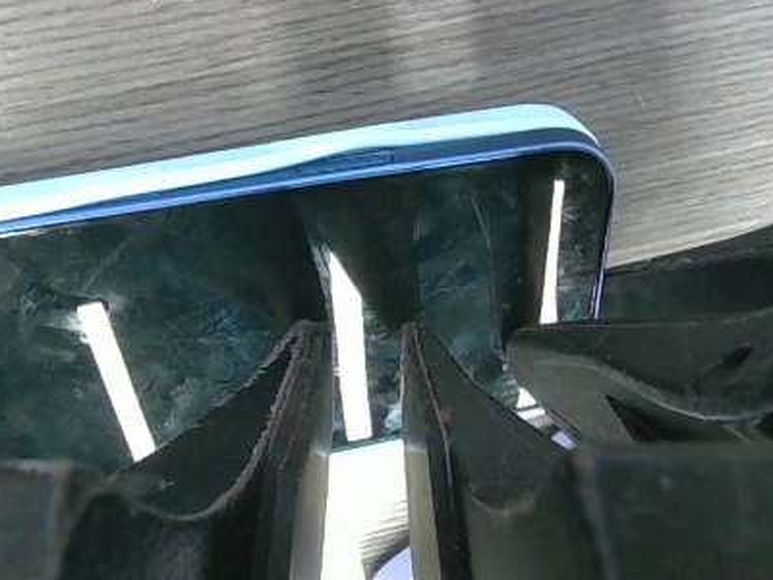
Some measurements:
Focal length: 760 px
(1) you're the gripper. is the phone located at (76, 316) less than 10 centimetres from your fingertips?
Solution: yep
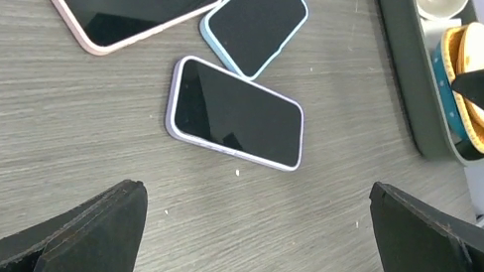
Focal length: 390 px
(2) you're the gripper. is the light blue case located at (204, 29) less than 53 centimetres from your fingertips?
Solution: yep
